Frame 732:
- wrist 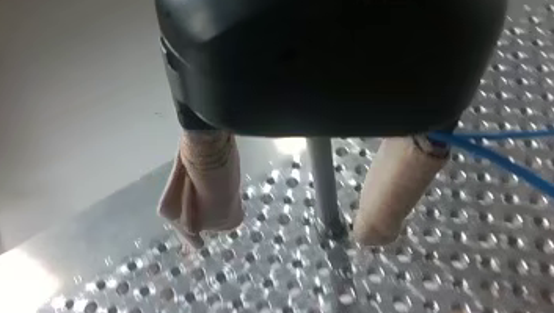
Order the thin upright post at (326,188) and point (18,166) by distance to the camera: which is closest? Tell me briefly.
The thin upright post at (326,188) is closest.

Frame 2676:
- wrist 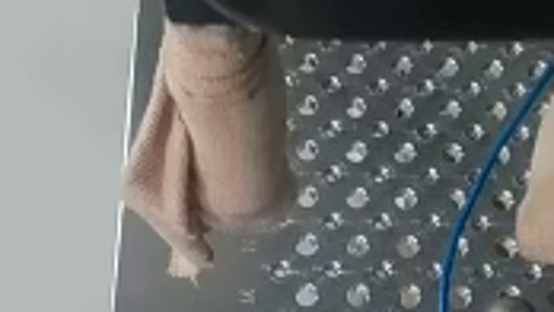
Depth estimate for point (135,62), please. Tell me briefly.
Estimated at 41 cm.

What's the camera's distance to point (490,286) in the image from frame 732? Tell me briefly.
24 cm.

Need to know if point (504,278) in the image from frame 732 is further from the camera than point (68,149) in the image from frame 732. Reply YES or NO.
NO

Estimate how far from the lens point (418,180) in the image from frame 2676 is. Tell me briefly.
Maybe 39 cm.

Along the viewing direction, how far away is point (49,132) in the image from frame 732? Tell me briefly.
About 144 cm.

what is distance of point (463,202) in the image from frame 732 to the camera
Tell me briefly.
27 cm or so.

